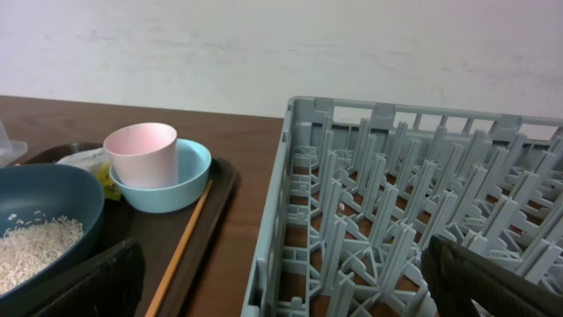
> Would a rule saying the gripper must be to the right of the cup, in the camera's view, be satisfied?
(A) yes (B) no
A
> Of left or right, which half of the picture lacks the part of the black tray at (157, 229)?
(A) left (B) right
B
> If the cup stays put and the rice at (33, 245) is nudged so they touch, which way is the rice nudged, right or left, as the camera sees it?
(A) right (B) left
A
